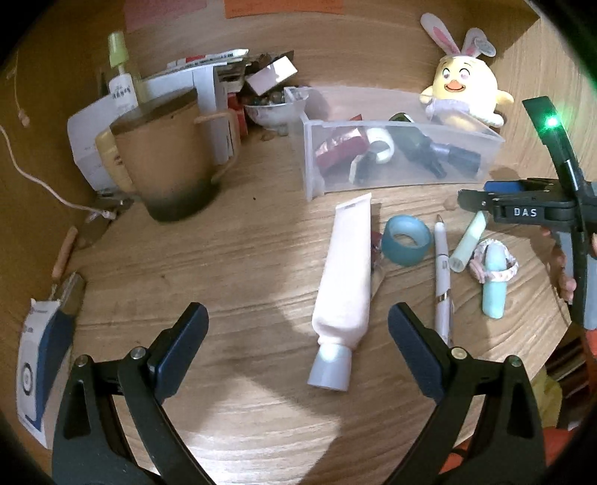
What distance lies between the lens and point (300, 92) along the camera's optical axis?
0.267 m

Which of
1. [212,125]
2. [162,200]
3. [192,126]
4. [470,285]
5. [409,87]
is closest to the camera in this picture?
[470,285]

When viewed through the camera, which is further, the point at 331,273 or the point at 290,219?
the point at 290,219

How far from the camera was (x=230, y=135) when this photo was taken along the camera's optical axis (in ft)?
0.914

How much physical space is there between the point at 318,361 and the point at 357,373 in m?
0.029

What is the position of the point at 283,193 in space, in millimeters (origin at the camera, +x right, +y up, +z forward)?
(-16, 48, 227)

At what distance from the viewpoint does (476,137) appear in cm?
17.5

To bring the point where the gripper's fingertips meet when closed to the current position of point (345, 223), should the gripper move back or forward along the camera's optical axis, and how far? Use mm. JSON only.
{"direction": "forward", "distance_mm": 37}

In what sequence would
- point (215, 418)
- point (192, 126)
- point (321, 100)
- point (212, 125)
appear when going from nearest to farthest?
point (215, 418) < point (192, 126) < point (212, 125) < point (321, 100)

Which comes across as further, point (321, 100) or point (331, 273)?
point (321, 100)

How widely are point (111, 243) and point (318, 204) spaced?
0.233 meters

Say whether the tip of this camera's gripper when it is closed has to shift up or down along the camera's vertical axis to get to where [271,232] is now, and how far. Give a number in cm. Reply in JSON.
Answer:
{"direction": "up", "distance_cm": 4.3}

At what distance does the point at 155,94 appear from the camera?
0.184 metres

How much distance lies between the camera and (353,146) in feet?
0.589

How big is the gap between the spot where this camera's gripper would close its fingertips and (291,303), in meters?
0.019

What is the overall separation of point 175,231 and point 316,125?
0.160 m

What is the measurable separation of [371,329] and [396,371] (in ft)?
0.103

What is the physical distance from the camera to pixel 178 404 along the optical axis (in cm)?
10.0

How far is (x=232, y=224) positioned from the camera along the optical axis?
20.1 cm

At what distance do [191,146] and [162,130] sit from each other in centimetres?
3.3

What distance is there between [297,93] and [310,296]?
0.268 meters

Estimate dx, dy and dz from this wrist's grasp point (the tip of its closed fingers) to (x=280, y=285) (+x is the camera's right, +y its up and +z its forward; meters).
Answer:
(-0.012, 0.004, 0.027)

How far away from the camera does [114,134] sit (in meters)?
0.130

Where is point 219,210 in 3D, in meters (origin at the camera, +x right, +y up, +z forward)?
(-0.078, 0.031, 0.215)

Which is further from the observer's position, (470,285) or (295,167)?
(295,167)

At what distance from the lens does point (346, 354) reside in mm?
107

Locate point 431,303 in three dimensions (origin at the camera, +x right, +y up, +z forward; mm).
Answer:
(93, -43, 137)
